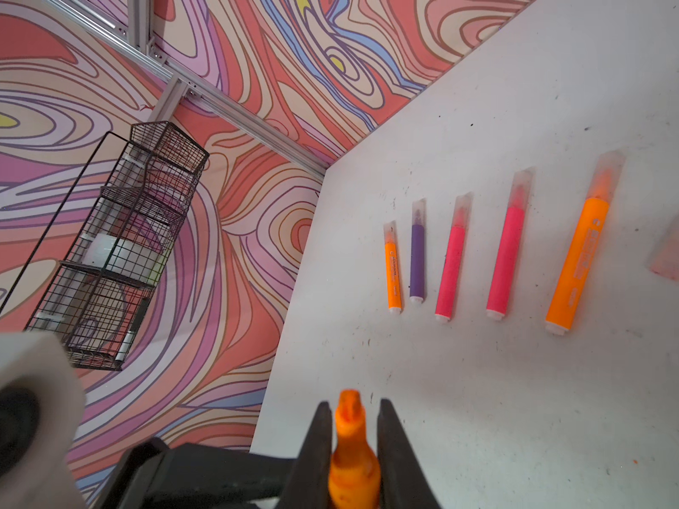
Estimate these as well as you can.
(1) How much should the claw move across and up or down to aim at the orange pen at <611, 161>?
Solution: right by 202 millimeters; up by 49 millimeters
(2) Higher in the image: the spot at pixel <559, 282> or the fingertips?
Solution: the spot at pixel <559, 282>
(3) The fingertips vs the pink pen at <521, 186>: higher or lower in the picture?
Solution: lower
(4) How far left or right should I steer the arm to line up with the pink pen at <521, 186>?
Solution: right by 166 millimeters
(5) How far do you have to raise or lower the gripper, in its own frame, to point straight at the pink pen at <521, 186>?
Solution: up by 19 millimeters
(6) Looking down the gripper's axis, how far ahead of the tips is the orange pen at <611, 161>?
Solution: 159 millimeters
